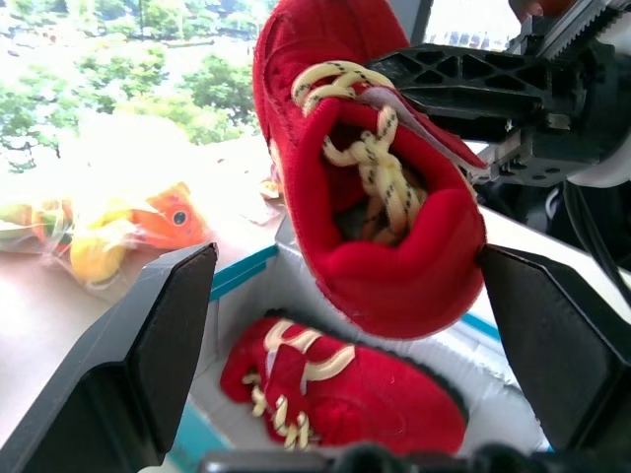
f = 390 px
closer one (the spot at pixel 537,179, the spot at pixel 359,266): the spot at pixel 359,266
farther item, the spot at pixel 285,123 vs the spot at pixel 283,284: the spot at pixel 283,284
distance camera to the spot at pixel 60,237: 14.1 inches
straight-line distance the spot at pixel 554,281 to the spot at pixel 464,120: 3.1 inches
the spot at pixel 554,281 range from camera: 2.8 inches
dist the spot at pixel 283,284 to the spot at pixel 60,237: 8.7 inches
